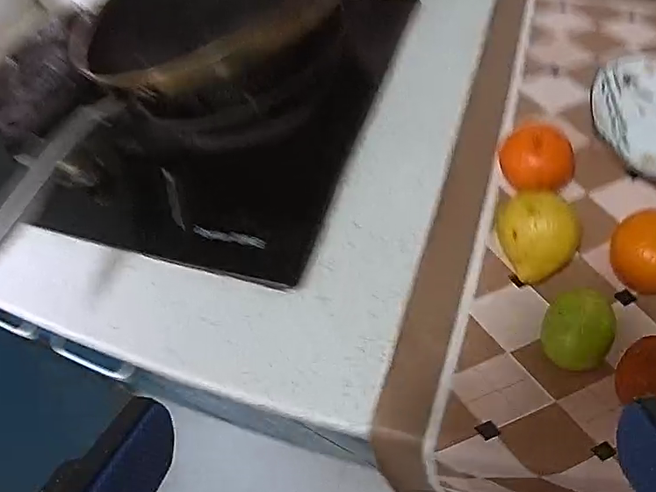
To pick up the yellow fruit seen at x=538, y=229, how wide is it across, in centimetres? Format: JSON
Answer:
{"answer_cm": 6.0}
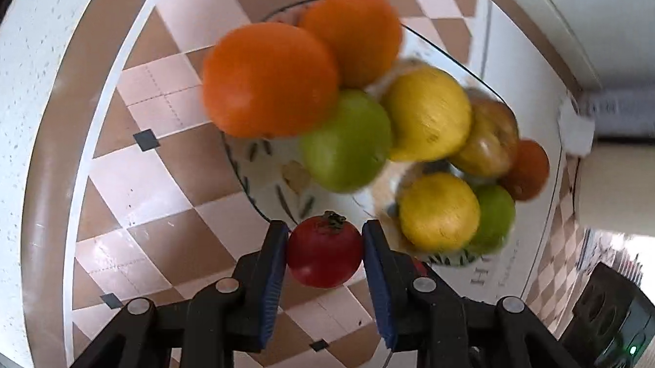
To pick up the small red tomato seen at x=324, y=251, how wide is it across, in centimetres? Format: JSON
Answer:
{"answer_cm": 3.1}
